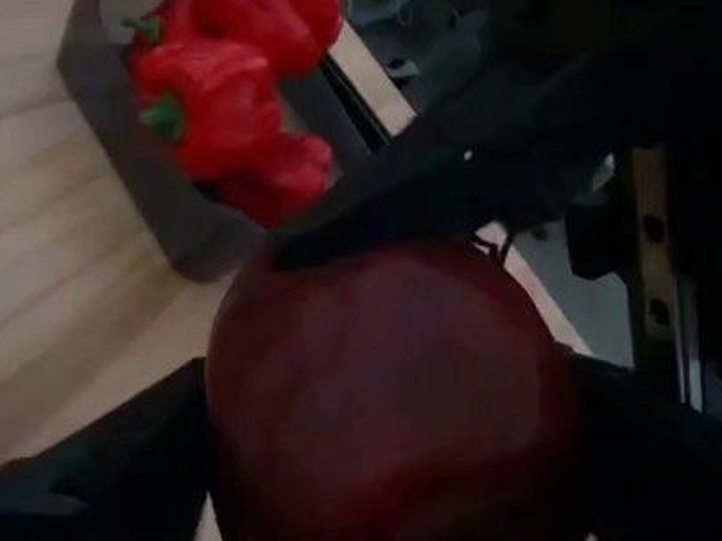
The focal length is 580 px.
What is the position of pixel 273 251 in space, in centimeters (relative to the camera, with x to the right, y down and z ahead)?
(-1.6, -0.3, 10.6)

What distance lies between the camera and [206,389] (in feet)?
0.298

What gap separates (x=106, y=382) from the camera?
283 mm

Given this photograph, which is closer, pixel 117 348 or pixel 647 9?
pixel 647 9

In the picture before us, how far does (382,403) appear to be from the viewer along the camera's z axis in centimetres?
8.3

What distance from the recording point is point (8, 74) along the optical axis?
0.316 meters

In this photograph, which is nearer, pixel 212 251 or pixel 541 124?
pixel 541 124

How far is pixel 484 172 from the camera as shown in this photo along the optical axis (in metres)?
0.103

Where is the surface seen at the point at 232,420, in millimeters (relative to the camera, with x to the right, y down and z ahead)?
(-19, 22, 86)

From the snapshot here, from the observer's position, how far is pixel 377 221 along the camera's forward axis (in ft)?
0.339

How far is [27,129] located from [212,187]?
0.342 feet

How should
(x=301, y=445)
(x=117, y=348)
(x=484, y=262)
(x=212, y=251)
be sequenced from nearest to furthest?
(x=301, y=445), (x=484, y=262), (x=117, y=348), (x=212, y=251)

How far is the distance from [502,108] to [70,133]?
11.66 inches

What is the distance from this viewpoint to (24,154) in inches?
11.94

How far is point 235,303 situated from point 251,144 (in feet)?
0.722

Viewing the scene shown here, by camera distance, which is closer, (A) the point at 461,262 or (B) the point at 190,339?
(A) the point at 461,262

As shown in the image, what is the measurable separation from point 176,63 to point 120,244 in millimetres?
103

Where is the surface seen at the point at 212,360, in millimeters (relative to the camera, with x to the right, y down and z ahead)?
(-25, 15, 95)

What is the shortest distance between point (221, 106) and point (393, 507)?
0.260m

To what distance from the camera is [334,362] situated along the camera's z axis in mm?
86

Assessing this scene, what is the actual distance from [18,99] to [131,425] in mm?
310

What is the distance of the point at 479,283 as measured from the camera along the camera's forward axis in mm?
96

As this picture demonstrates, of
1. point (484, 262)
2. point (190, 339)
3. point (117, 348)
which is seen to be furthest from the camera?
point (190, 339)
